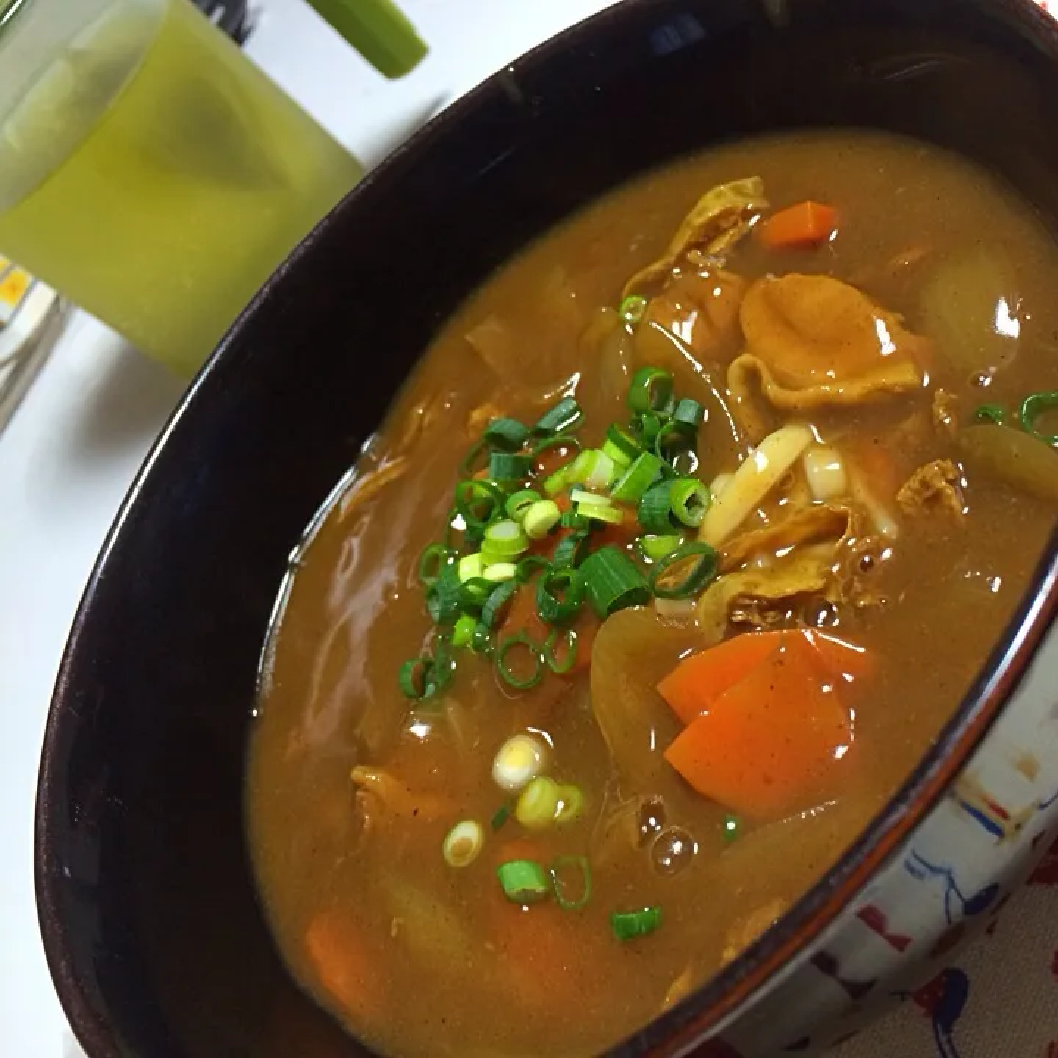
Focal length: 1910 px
width of the carrot slice near (767, 739) in metres?
Answer: 0.023m.
What's the z-distance of the carrot slice near (767, 739) from the camera in metres?
Answer: 0.253m.
